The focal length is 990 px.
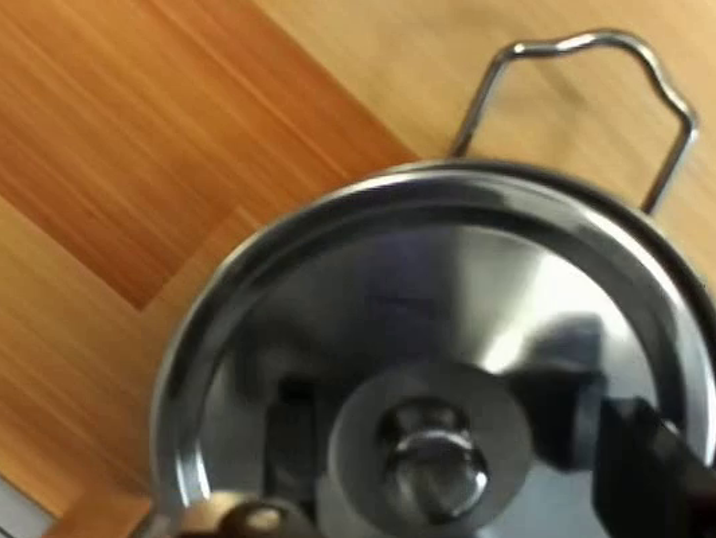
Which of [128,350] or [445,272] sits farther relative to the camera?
[128,350]

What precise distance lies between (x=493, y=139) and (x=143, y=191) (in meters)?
0.070

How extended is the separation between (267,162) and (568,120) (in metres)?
0.058

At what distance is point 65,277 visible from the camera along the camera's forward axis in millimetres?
200

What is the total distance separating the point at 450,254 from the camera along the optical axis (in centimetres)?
16.9

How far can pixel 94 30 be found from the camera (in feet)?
0.616

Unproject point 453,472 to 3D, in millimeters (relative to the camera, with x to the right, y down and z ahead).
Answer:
(16, 34, 164)

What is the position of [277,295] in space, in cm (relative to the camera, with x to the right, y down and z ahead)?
(-1.4, 0.5, 17.1)

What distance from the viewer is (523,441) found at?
169 mm

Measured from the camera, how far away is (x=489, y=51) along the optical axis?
7.53 inches

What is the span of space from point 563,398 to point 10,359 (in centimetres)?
11.4

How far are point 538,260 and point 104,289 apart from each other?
8.8 centimetres

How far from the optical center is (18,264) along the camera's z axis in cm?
19.9

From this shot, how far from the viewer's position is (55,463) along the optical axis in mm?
210

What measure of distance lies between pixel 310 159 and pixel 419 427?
0.060 m

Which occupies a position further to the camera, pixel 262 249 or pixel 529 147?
pixel 529 147

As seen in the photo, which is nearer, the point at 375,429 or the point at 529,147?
the point at 375,429

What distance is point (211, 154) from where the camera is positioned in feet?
0.638

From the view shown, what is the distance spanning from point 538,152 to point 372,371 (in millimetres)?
57

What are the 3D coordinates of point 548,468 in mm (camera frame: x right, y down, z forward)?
(33, 35, 173)

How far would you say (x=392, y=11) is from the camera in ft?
0.619
